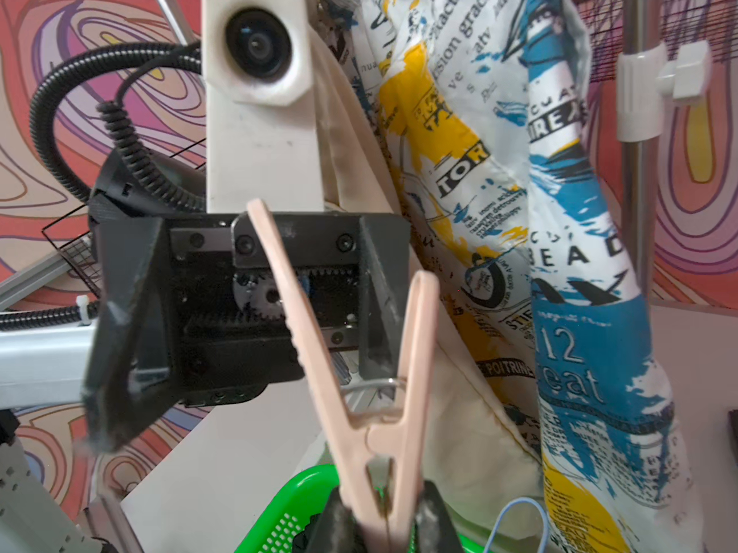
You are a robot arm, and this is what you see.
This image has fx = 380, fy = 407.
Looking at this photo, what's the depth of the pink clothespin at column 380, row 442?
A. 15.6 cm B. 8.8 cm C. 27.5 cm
B. 8.8 cm
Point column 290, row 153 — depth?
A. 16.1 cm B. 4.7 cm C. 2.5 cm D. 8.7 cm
A. 16.1 cm
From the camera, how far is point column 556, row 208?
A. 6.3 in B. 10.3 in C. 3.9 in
A. 6.3 in
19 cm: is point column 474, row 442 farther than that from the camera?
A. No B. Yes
B. Yes
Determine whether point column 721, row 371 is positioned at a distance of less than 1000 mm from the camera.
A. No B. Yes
B. Yes
